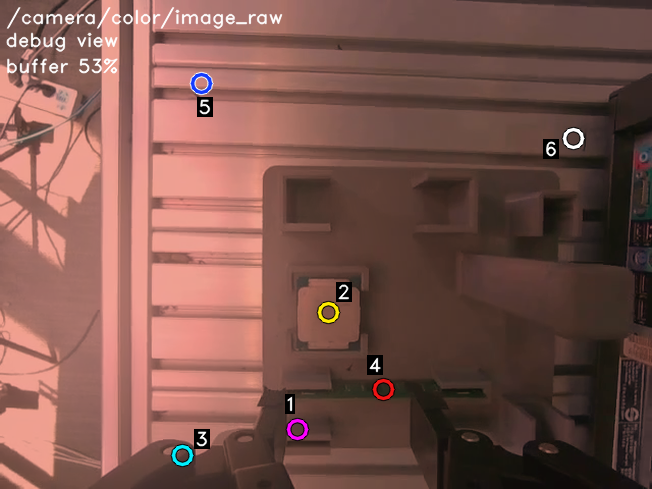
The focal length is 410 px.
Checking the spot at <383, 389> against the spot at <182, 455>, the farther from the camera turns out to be the spot at <383, 389>.
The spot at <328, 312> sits 10.9 inches from the camera.
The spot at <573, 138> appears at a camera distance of 11.7 inches.
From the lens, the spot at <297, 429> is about 11.0 inches away.
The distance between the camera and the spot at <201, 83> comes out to 11.5 inches.
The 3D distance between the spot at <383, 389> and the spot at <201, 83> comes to 10.1 inches.
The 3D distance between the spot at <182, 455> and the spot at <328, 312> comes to 7.2 inches.
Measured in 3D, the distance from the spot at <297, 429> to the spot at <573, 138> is 11.5 inches.
